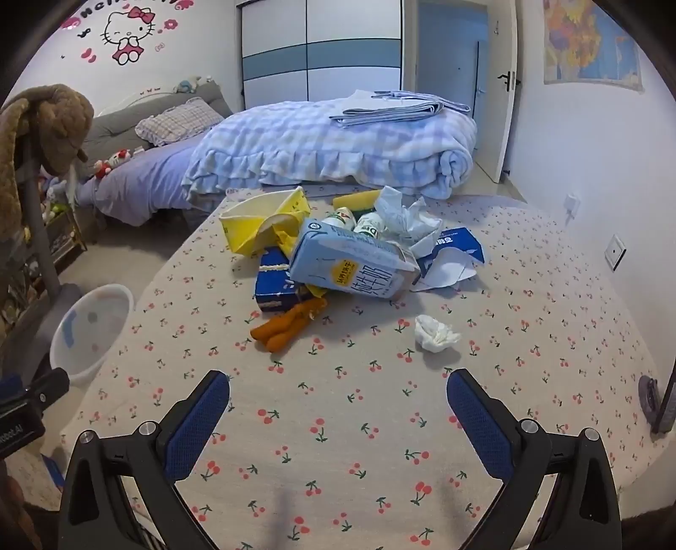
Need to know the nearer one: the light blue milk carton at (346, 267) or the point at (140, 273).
the light blue milk carton at (346, 267)
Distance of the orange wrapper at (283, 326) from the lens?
Somewhere near 22.9 centimeters.
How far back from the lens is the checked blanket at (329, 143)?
Roughly 42.6 centimeters.
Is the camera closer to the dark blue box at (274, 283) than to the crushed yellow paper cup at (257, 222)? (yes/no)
yes
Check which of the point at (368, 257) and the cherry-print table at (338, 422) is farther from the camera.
The point at (368, 257) sits farther back.
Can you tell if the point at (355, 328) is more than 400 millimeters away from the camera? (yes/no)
no
